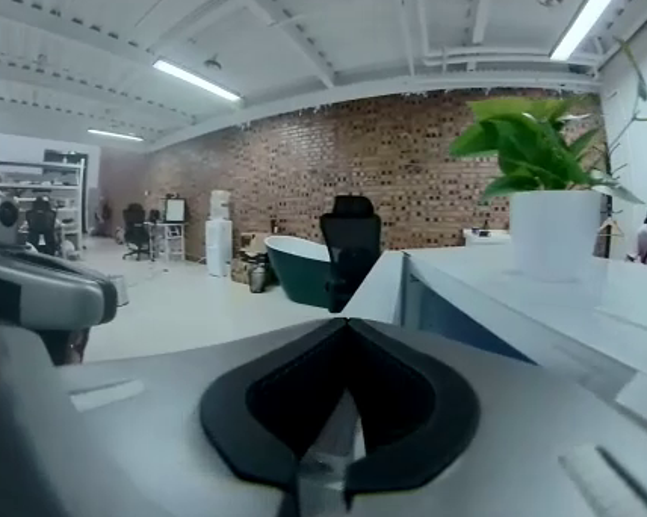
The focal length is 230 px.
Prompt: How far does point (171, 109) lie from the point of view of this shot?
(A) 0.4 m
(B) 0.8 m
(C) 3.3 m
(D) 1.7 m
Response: C

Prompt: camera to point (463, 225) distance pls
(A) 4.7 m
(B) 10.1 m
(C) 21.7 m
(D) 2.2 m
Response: D

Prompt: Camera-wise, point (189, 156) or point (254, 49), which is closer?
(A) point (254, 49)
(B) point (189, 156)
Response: A

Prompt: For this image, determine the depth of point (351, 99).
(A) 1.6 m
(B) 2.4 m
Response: B

